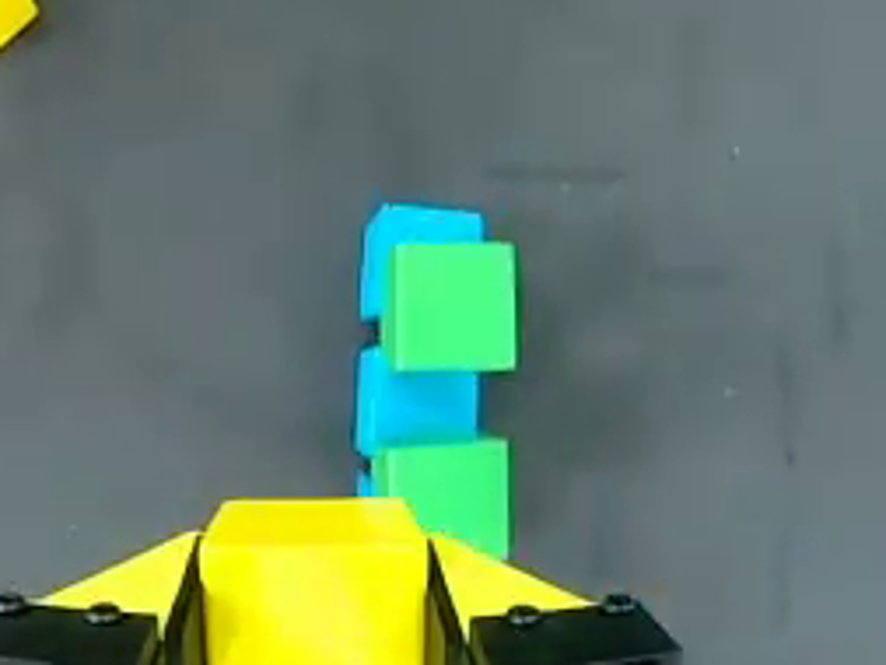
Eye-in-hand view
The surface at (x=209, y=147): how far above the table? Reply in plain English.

Its height is 0.0 cm.

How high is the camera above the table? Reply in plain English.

The camera is at 22.8 cm.

